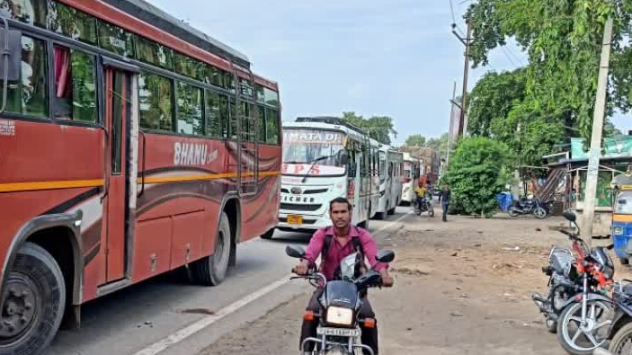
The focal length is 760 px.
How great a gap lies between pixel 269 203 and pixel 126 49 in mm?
6194

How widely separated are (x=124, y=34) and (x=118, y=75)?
1.73 feet

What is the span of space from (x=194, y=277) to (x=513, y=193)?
1299 inches

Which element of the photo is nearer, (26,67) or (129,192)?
(26,67)

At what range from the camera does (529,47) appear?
1843cm

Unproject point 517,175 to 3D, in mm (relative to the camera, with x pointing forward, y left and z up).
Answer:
(41305, -10645, 100)

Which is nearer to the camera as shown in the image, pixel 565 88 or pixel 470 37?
pixel 565 88

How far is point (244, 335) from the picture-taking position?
24.6 feet

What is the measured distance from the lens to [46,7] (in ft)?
19.6

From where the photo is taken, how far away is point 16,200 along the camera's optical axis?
17.7 ft

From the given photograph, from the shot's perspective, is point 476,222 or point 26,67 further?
point 476,222

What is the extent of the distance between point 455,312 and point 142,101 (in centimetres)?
468

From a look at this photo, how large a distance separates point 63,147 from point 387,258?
2.80 m

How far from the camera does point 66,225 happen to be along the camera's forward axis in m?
6.10

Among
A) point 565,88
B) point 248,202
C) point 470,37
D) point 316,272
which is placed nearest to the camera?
point 316,272

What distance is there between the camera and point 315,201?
17522mm

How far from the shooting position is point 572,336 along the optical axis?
7632mm

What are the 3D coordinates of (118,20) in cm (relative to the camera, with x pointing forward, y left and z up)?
(735, 193, 154)

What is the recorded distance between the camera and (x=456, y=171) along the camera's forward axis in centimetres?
3230

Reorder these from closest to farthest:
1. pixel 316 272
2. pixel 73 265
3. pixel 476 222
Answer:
pixel 316 272, pixel 73 265, pixel 476 222

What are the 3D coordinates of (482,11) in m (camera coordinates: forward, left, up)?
(28.59, -6.11, 6.14)

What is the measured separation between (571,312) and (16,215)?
208 inches

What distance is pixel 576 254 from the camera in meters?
8.08
